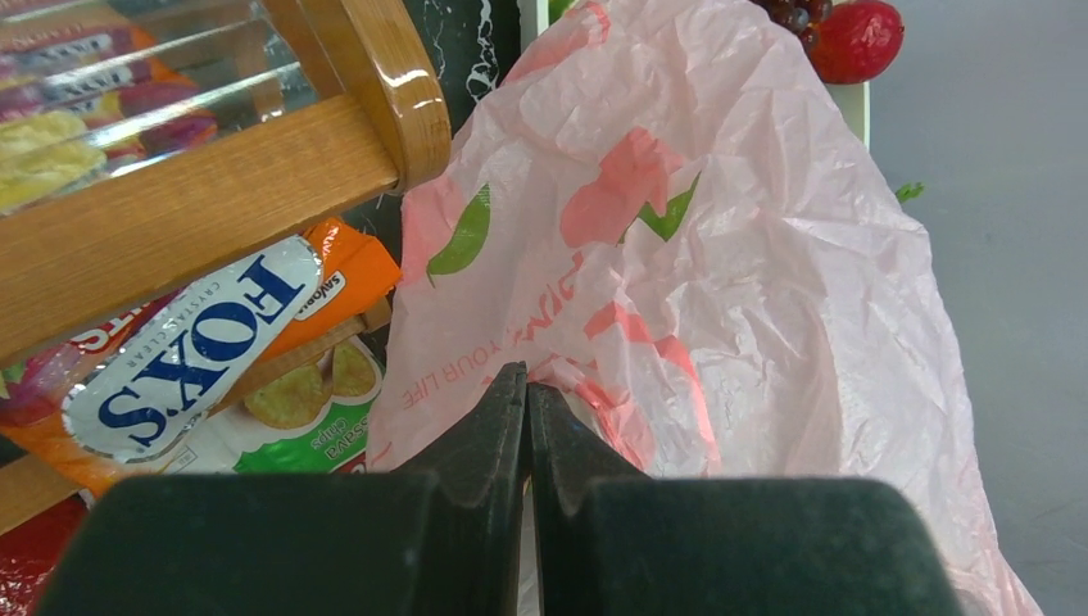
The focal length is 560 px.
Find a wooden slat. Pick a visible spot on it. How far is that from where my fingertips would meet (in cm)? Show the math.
Where the fingertips would meet: at (525, 379), depth ≈ 14.9 cm
Wooden slat: at (107, 247), depth ≈ 9.0 cm
Ahead = object depth - fingertip depth = 9.0 - 14.9 = -5.9 cm
Right of the fingertips ≈ -6.8 cm
Down from the fingertips ≈ -2.9 cm
Distance = √(ahead² + right² + down²) = √((-5.9)² + (-6.8)² + (-2.9)²) = 9.5 cm
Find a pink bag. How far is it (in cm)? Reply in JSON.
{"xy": [666, 247], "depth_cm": 18.6}
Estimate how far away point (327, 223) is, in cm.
20.0
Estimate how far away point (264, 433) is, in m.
0.268
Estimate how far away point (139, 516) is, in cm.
3.2
